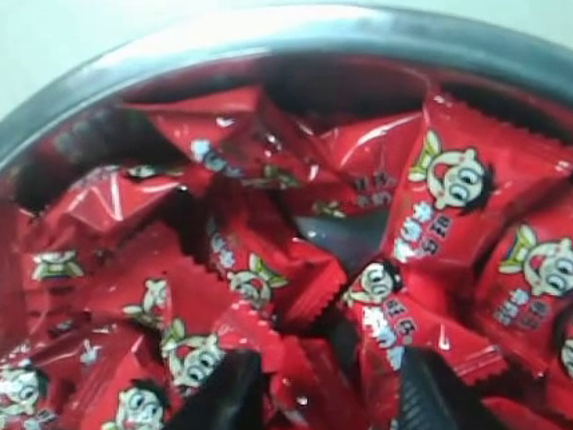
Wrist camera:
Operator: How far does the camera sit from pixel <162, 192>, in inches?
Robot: Around 5.4 inches
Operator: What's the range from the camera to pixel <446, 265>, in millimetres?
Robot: Around 129 millimetres
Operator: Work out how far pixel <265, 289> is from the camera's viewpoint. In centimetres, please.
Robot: Around 14.4 centimetres
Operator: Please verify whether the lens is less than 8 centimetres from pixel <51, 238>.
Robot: Nope
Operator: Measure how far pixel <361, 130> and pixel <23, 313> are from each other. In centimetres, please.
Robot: Around 8.9 centimetres
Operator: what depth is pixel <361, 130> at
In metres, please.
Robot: Around 0.135 metres
